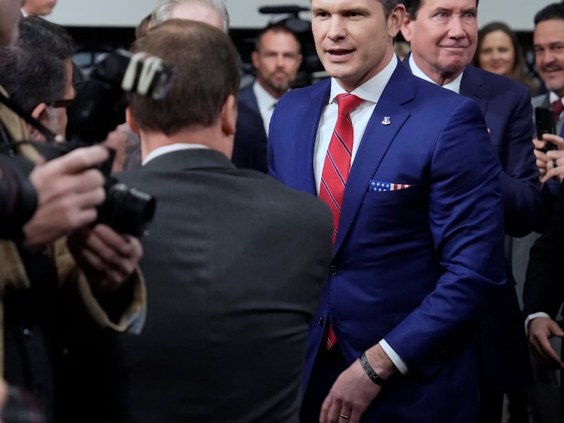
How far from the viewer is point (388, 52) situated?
9.59 feet

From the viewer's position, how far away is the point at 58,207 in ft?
5.05

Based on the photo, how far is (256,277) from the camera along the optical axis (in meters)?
1.92

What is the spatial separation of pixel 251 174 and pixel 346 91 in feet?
3.19

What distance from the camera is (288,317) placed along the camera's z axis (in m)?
1.97

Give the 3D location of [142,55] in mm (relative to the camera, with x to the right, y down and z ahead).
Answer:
(-202, -226, 1729)

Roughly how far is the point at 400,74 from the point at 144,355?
1285mm

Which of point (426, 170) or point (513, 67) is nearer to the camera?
point (426, 170)

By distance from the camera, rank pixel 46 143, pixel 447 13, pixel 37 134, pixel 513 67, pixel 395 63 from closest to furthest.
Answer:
1. pixel 46 143
2. pixel 37 134
3. pixel 395 63
4. pixel 447 13
5. pixel 513 67

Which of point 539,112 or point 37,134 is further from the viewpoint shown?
point 539,112

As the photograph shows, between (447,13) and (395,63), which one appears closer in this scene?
(395,63)

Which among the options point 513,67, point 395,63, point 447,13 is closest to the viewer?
point 395,63

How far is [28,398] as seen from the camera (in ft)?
4.30

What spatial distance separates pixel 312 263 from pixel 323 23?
1.04 m

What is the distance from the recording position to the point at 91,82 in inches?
69.8

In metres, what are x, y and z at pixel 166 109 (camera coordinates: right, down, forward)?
(-0.19, -0.17, 1.97)

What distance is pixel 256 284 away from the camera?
1917 millimetres

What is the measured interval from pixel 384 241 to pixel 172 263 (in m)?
0.95

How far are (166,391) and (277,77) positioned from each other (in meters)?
4.20

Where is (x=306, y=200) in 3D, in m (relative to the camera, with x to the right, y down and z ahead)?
(0.04, -0.02, 2.03)

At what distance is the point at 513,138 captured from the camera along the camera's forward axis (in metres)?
3.59

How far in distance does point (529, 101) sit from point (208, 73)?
6.26 feet

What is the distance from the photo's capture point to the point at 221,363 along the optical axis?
6.18 feet
